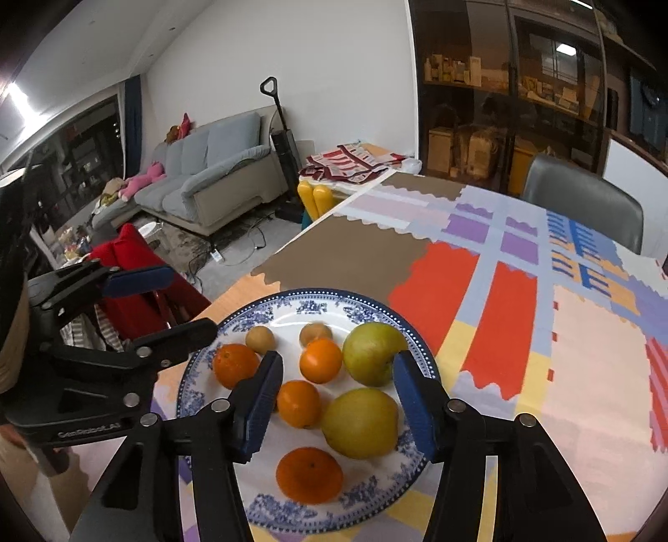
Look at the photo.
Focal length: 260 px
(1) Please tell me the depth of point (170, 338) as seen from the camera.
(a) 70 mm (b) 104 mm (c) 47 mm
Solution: b
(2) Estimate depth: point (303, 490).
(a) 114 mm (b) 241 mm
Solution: a
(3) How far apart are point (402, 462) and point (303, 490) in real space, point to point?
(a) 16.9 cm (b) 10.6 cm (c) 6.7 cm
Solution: c
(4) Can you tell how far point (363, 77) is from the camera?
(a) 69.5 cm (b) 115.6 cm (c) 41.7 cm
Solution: b
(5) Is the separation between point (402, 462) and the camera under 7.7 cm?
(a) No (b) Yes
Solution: a
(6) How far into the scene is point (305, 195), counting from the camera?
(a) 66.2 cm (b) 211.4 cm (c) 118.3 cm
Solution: c
